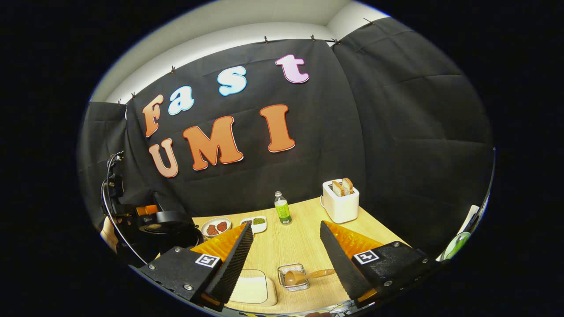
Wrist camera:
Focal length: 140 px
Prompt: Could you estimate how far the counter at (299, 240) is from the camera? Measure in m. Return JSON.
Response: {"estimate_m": 0.512}

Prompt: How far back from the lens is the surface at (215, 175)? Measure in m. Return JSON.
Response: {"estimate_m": 0.846}

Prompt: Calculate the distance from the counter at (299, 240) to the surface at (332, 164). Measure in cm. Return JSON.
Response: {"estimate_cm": 57.4}

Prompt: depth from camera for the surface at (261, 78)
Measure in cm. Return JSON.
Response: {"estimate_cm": 73.5}

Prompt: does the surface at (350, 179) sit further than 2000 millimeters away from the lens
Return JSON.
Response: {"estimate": false}

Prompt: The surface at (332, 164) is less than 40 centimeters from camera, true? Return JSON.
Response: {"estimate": false}

